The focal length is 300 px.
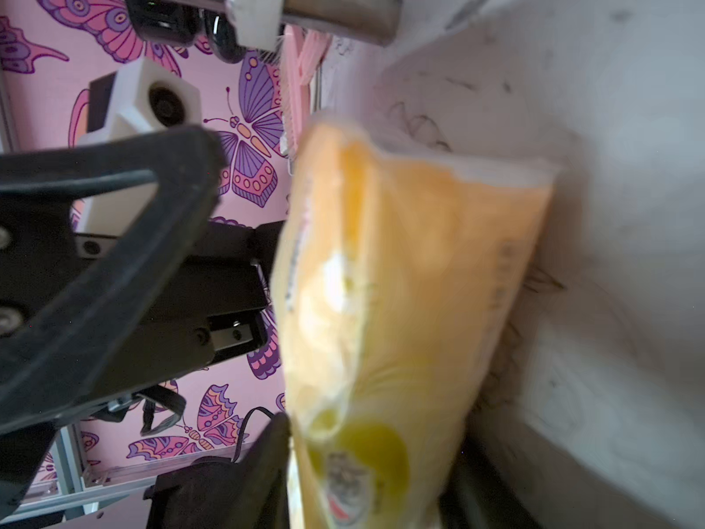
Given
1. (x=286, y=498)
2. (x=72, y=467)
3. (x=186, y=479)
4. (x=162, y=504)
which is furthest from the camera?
(x=72, y=467)

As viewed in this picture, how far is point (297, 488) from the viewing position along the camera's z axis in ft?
0.247

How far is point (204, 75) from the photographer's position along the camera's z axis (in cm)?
46.4

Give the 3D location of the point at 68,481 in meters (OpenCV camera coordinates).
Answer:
(-0.517, 0.369, 0.567)

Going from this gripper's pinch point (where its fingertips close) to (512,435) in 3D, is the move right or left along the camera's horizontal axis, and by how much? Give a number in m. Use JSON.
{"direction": "right", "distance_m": 0.036}

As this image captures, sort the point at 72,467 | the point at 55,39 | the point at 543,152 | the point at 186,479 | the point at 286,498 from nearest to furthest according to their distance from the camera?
the point at 543,152, the point at 286,498, the point at 186,479, the point at 55,39, the point at 72,467

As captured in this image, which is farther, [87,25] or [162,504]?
[87,25]

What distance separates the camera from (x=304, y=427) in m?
0.068

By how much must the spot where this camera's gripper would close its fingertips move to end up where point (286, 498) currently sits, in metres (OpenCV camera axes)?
(-0.022, 0.010, -0.014)

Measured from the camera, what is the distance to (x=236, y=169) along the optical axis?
514 mm

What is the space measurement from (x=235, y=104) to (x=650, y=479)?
22.51 inches

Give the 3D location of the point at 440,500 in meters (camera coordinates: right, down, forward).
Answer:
(0.023, 0.056, 0.075)

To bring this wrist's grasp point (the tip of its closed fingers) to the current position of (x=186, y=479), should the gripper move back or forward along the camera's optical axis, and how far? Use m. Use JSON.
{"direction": "forward", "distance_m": 0.196}

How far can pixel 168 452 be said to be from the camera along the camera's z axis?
634 millimetres

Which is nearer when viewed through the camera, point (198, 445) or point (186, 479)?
point (186, 479)

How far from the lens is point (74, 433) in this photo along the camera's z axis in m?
0.561

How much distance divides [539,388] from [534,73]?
0.208 ft

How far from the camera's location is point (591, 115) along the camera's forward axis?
0.050 meters

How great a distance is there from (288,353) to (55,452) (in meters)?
0.756

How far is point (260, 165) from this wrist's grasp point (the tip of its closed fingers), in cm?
50.5

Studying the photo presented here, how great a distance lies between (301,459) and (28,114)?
1.995 ft

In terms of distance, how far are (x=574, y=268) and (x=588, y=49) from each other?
0.120 ft

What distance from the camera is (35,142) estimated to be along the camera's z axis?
434 mm

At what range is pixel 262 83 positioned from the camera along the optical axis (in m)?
0.489

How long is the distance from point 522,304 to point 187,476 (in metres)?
0.355

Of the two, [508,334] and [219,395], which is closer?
[508,334]

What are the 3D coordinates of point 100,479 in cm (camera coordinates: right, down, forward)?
(-48.3, 38.6, 59.5)
